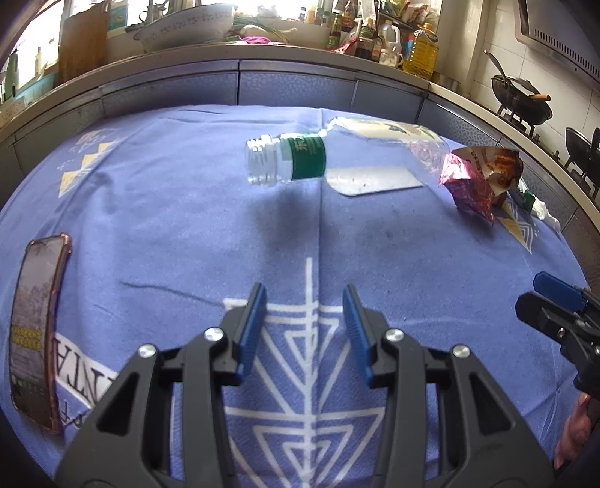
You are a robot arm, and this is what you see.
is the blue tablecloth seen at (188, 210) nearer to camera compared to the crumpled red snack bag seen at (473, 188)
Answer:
Yes.
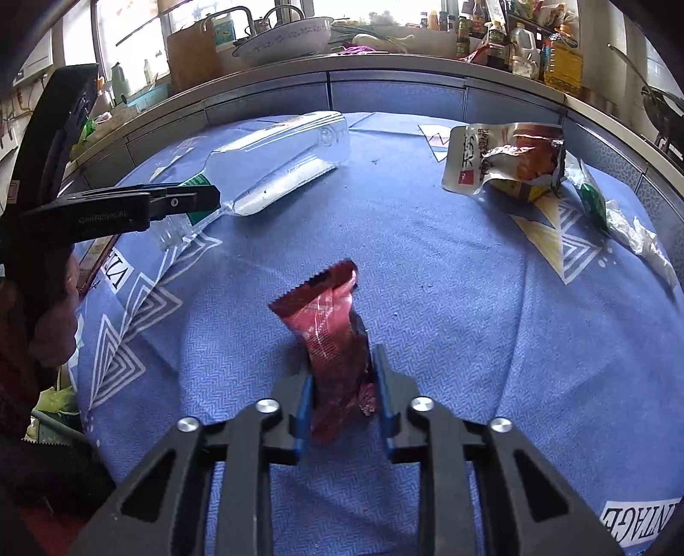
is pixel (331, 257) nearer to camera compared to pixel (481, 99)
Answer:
Yes.
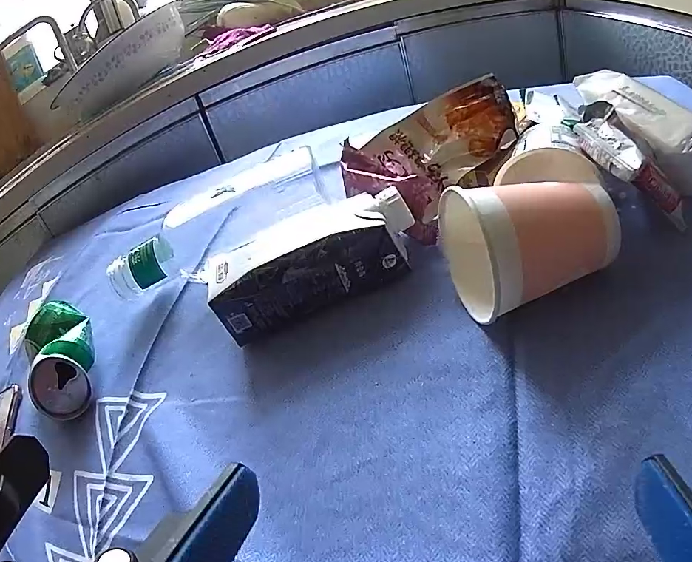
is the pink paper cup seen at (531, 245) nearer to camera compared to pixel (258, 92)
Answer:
Yes.
